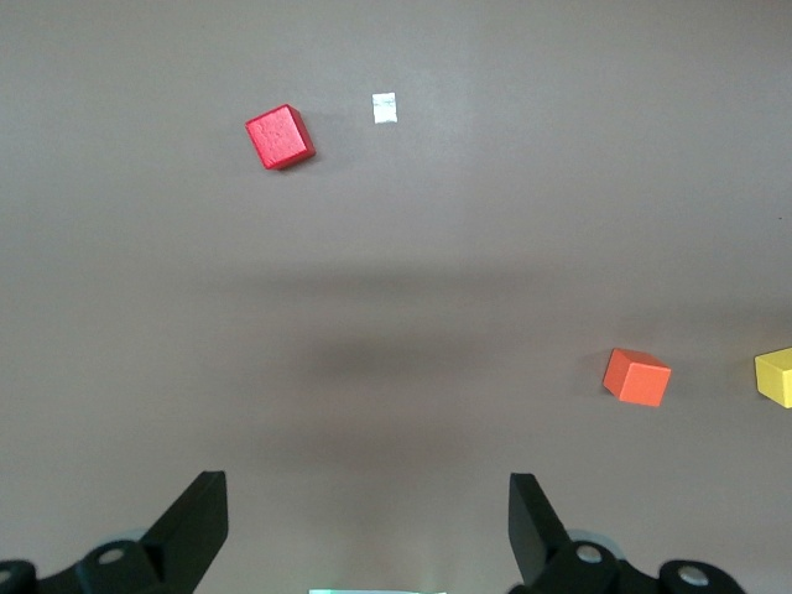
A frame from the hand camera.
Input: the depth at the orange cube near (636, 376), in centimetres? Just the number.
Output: 54.4
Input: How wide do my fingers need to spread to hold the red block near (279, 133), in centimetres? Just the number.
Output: 5.4
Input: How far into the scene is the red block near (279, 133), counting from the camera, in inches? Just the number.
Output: 18.8
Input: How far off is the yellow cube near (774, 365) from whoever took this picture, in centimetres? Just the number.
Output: 57.0
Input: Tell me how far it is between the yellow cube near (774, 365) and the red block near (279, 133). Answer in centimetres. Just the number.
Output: 62.7
